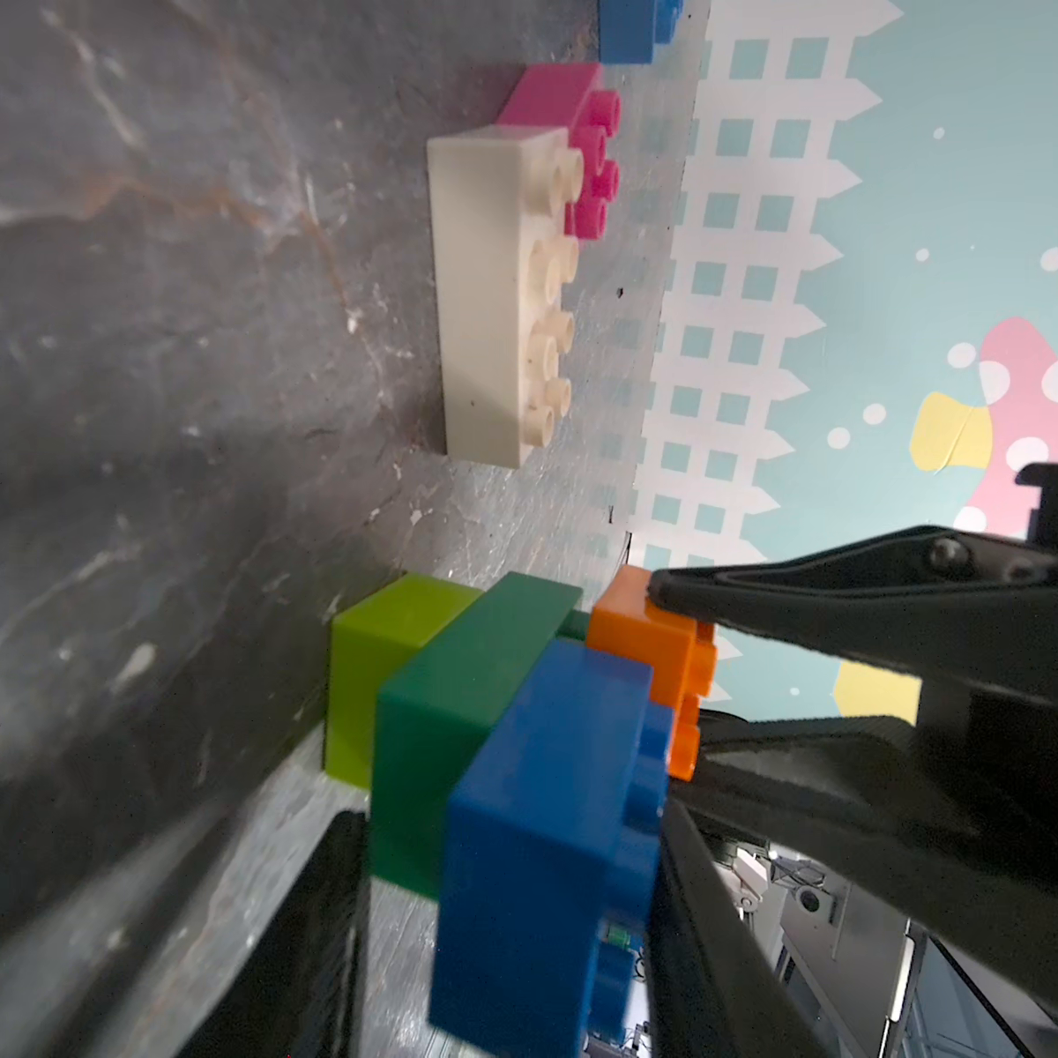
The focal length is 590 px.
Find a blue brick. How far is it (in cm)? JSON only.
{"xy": [555, 806], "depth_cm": 8.1}
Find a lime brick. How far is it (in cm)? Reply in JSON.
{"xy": [385, 629], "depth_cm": 11.0}
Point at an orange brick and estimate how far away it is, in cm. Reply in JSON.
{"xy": [644, 633], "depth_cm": 12.7}
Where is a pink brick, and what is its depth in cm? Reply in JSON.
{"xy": [555, 97], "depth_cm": 14.1}
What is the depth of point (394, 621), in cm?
11.5
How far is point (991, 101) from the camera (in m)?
0.494
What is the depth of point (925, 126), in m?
0.513
